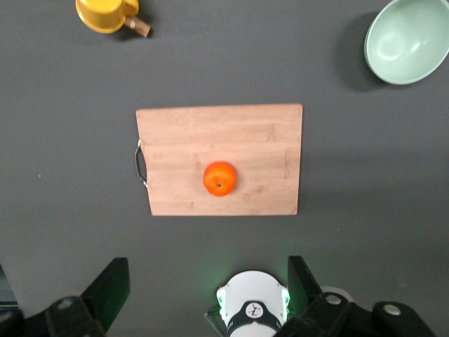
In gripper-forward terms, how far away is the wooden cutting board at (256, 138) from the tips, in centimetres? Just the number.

39.3

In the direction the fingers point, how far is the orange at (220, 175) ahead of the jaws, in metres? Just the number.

0.362

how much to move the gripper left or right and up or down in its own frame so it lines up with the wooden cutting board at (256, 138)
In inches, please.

right 2.7; up 3.7

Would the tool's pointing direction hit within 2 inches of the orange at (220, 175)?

yes

